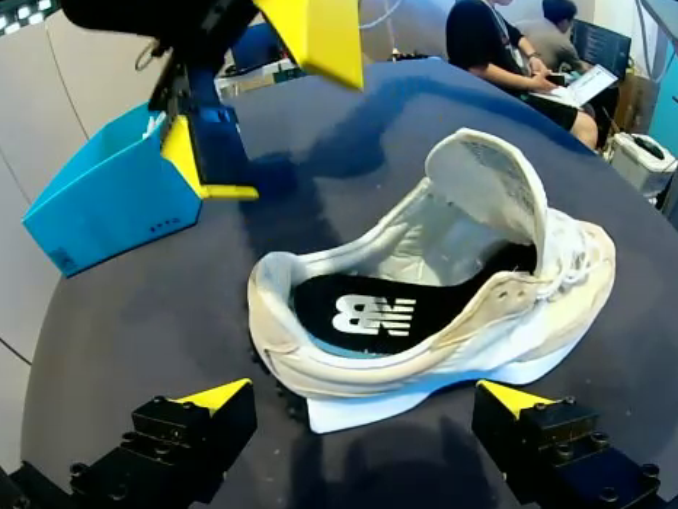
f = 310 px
**What distance separates point [383, 358] from the camera? Give it in meters.**
approx. 0.134 metres

**camera to point [384, 186] distance pls
Give it in meters.**
approx. 0.365 metres

**How far away from the viewer does point [348, 467] sit? Give it in meters.**
approx. 0.169 metres

**How far off is point [348, 467] from point [383, 358]? Give it in meters.**
approx. 0.101 metres

**Please compute the straight-line distance between point [598, 207] and point [365, 117]. Give it in meters.**
approx. 0.416 metres

**Tell me how far it is between point [245, 307] and point [384, 186]. Give it in meters.**
approx. 0.214 metres

